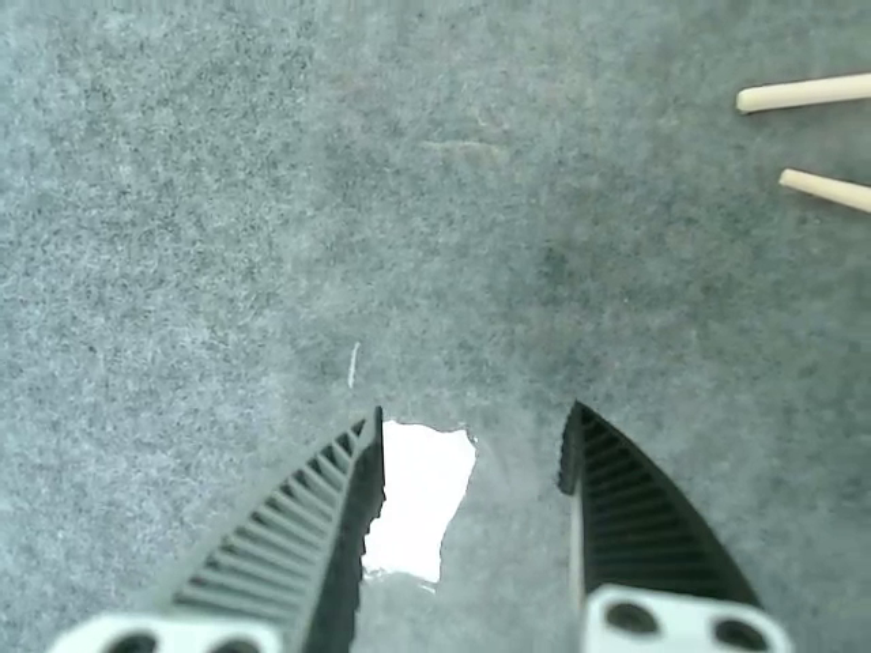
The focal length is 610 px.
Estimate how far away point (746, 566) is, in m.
0.171
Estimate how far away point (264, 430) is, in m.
0.194
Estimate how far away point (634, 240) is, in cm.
16.9
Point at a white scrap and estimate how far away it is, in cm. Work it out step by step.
Pixel: (419, 497)
Edge pixels: (408, 574), (431, 428)
Size in pixels = sqrt((431 - 408)^2 + (574 - 428)^2) = 148 px
Real size ≈ 4.6 cm
Depth = focal length * real size / size in pixels = 610 * 4.6 / 148 = 19.0 cm
